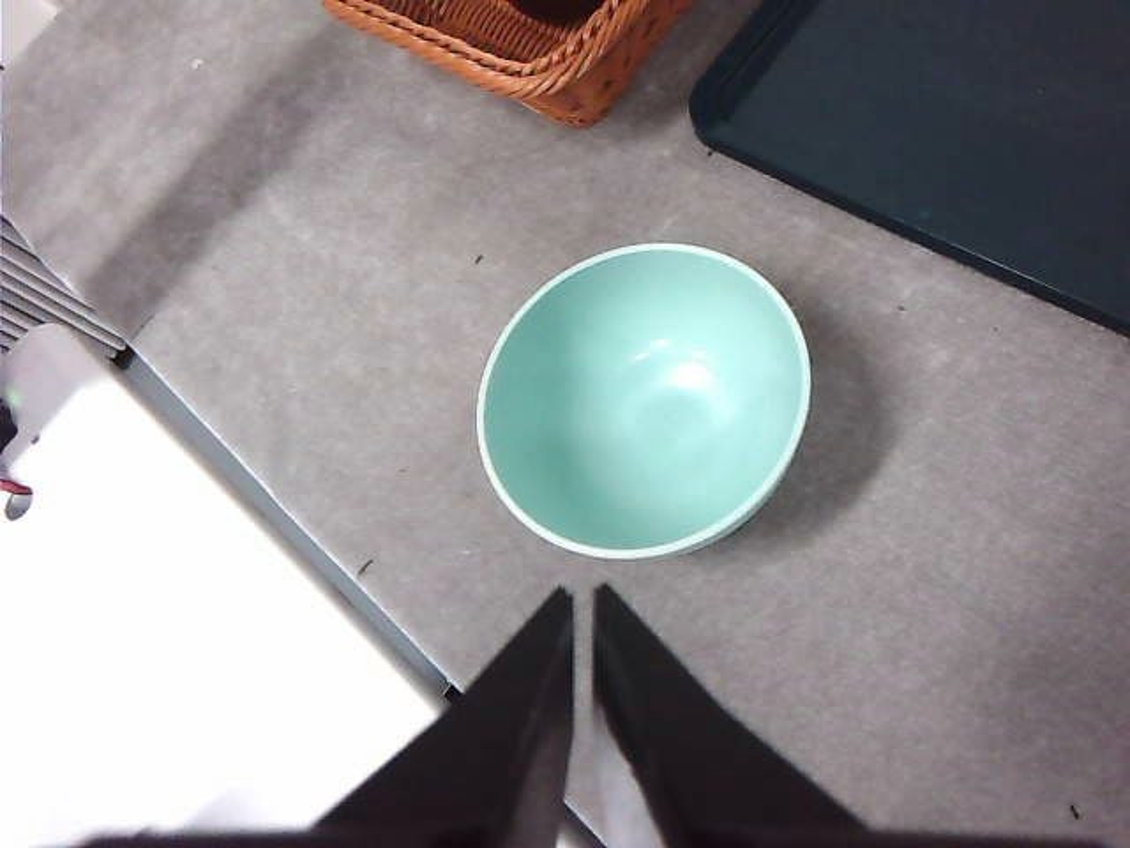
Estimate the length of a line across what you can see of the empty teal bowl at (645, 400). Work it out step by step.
Actual span ≈ 12.3 cm
Opposite edges: (479, 401), (809, 401)
Apparent span = 809 − 479 = 330 px
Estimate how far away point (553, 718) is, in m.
0.093
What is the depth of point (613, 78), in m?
0.384
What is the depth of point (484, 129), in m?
0.426
